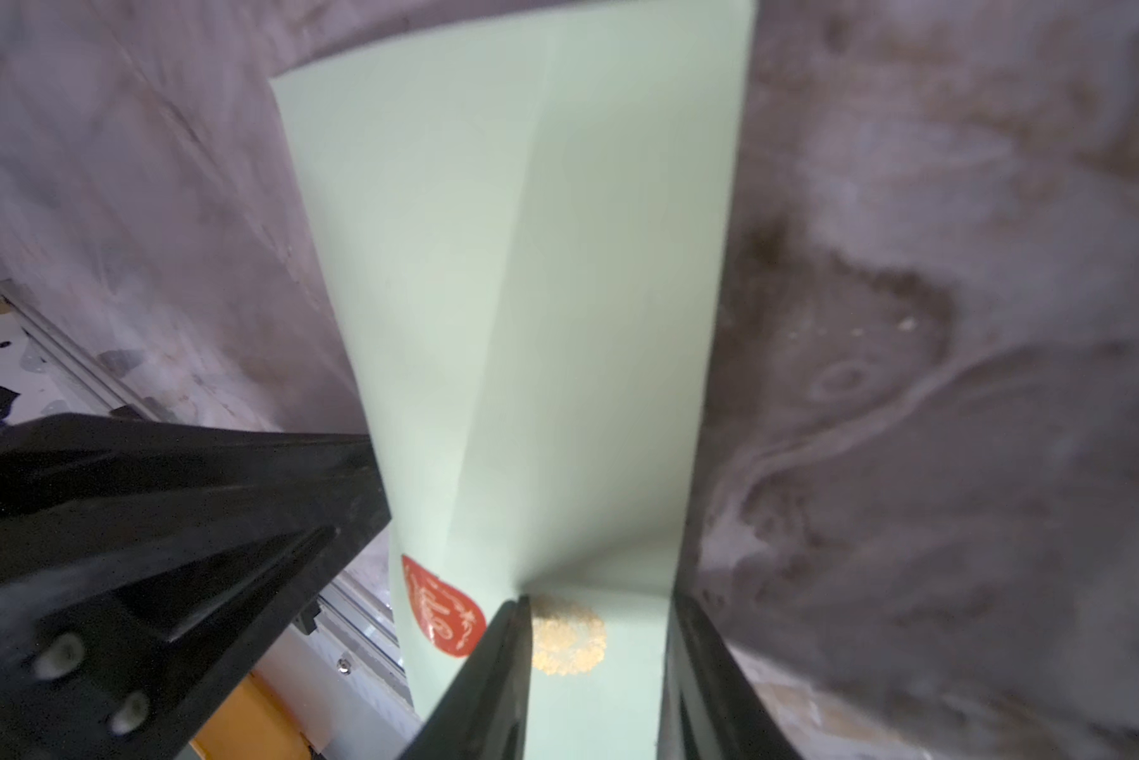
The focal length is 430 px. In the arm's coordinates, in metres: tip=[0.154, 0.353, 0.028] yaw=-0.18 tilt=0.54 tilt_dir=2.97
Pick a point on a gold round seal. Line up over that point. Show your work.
Gold round seal: at (568, 635)
Where the gripper would land: (604, 616)
Error right in the picture: about -0.009 m
Error up in the picture: about -0.009 m
Picture right, in the arm's axes = (cos(yaw), sin(yaw)) = (cos(-0.18), sin(-0.18)) = (0.984, -0.179)
Picture up, in the arm's axes = (-sin(yaw), cos(yaw)) = (0.179, 0.984)
Move = error right * picture right + error up * picture up = -0.009 * (0.984, -0.179) + (-0.009) * (0.179, 0.984) = (-0.010, -0.007) m
Target = tip + move = (0.154, 0.353) + (-0.010, -0.007) = (0.144, 0.346) m
Length of the move = sqrt((-0.010)^2 + (-0.007)^2) = 0.012 m
Lined up before moving (within 0.02 m)? 0.012 < 0.02, so yes
